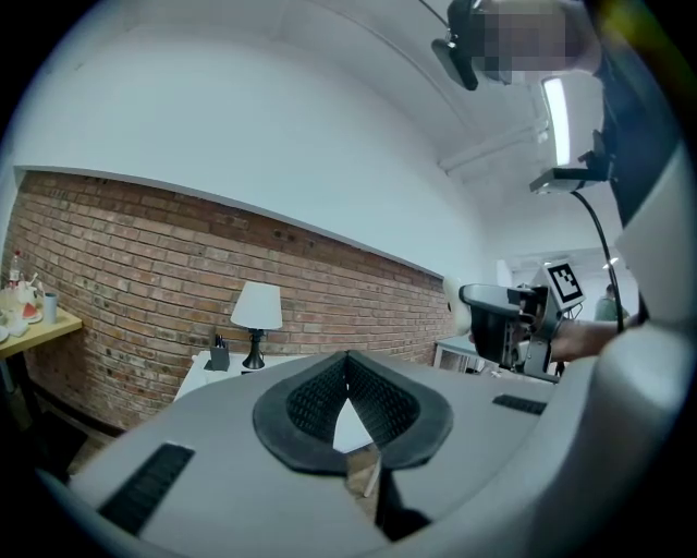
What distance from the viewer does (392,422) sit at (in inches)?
2.55

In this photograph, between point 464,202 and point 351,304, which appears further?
point 464,202

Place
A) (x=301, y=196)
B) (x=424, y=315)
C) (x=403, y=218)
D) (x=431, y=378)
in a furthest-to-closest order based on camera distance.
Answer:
(x=424, y=315), (x=403, y=218), (x=301, y=196), (x=431, y=378)

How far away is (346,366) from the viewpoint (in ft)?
0.33

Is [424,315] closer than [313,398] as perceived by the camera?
No

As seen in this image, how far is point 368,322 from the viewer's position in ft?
3.62

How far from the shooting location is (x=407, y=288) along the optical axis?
4.443 feet

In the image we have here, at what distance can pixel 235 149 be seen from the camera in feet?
1.74

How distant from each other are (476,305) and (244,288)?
2.328 ft

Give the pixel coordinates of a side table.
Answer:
(200, 375)

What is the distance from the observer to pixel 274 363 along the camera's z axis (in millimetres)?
680

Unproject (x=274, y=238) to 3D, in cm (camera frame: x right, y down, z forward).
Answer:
(-37.5, -19.7, 78.0)

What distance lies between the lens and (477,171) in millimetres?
1946

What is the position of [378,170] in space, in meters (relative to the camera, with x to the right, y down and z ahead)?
(0.202, -0.735, 1.010)

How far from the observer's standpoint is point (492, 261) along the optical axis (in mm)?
2597

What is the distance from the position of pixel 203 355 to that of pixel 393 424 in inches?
32.84

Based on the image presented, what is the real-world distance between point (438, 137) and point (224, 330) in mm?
2902

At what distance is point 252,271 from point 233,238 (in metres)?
0.18
